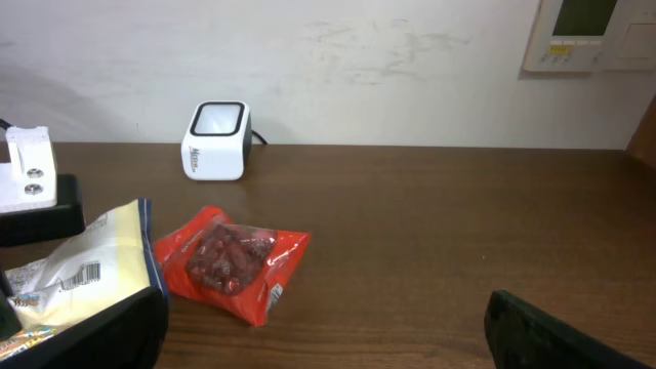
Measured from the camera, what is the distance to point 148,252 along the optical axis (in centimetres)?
26.9

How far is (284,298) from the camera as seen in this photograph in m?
0.308

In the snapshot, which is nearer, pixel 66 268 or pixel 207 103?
pixel 66 268

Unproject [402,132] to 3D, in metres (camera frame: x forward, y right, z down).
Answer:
(0.613, 0.142, -0.093)

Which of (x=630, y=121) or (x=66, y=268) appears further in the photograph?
(x=630, y=121)

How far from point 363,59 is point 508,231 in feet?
1.117

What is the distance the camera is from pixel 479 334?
276mm

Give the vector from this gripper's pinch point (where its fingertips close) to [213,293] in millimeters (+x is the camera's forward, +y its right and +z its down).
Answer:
(182, -93, 57)

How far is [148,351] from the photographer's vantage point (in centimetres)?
8.5

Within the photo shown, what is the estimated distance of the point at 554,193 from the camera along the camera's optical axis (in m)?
0.482

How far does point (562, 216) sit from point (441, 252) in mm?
194

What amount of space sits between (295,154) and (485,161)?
12.98 inches

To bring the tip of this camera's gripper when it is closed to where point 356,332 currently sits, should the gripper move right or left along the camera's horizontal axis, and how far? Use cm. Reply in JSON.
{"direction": "right", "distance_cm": 2.6}

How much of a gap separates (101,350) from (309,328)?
0.762 feet

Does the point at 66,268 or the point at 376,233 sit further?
the point at 376,233

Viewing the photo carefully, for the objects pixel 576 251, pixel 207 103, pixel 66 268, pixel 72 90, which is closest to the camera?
pixel 66 268

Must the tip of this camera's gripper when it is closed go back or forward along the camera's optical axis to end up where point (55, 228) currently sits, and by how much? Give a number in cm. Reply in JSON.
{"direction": "forward", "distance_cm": 10.6}

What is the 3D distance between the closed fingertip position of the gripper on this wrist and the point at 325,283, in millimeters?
239

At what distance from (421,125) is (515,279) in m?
0.340

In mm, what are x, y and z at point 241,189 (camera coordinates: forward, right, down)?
(485, -122, 8)

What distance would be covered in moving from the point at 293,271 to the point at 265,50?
1.257 feet

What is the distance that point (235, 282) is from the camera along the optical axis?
0.918ft

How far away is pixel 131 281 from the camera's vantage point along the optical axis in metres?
0.245

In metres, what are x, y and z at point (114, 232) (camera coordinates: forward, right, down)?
(0.280, -0.179, 0.041)

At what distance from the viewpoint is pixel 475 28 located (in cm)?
52.0

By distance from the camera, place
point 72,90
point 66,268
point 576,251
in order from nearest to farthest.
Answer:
point 66,268, point 576,251, point 72,90

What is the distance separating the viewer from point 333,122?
606mm
